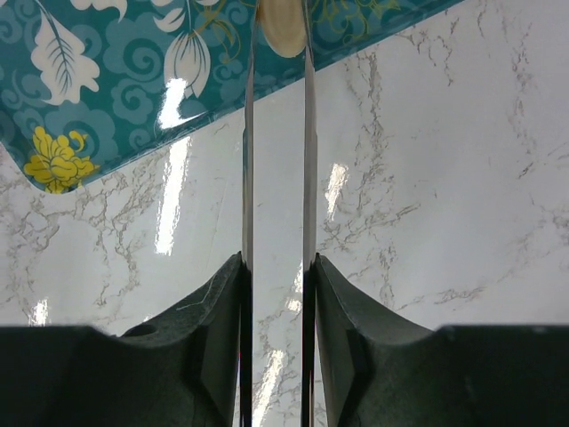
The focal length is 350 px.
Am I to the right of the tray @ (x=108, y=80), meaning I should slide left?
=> yes
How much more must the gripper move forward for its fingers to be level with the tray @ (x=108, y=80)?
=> ~141mm
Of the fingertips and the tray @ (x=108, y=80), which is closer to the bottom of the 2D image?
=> the fingertips
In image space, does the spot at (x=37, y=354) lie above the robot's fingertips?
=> no
